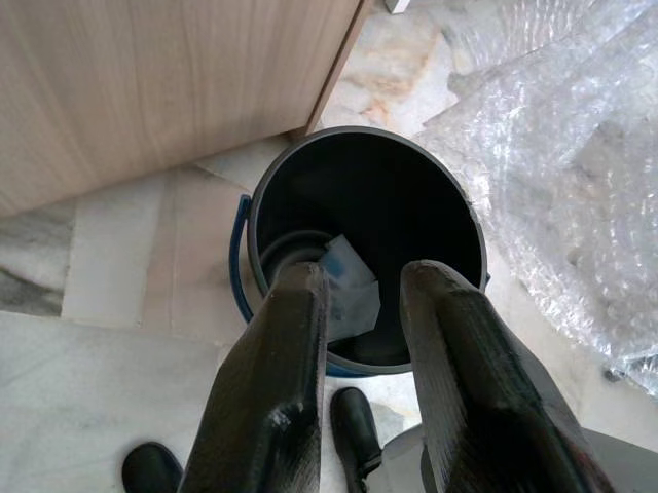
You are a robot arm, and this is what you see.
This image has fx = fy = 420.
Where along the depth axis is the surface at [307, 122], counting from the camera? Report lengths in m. 0.695 m
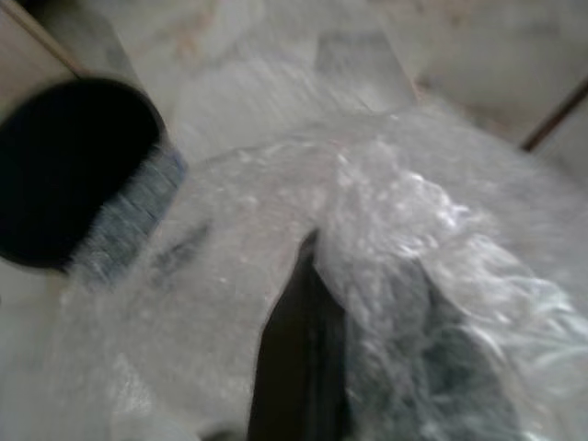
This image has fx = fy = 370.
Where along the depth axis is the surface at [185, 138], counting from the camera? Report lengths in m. 0.796 m
